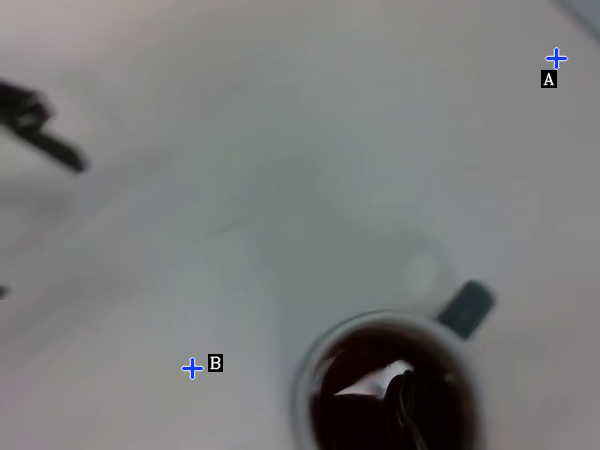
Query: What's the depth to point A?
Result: around 37.4 cm
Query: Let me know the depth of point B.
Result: around 32.2 cm
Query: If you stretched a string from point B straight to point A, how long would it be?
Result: around 30.2 cm
